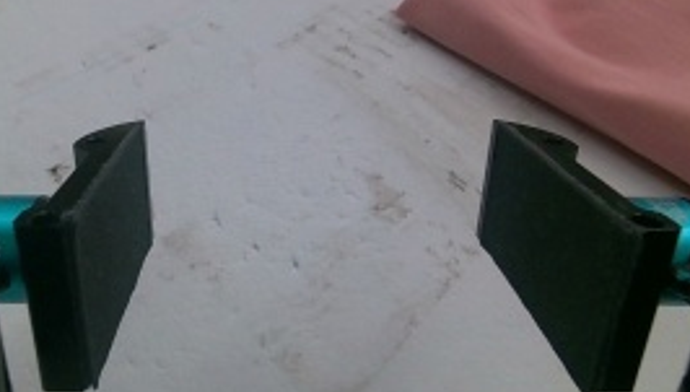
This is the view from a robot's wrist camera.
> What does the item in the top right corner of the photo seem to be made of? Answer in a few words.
Fabric, by the look of it.
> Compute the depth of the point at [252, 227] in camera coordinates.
7.5 inches.
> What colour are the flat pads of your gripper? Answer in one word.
Black
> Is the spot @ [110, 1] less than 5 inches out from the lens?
No.
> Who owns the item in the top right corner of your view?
Can't tell from the photo.
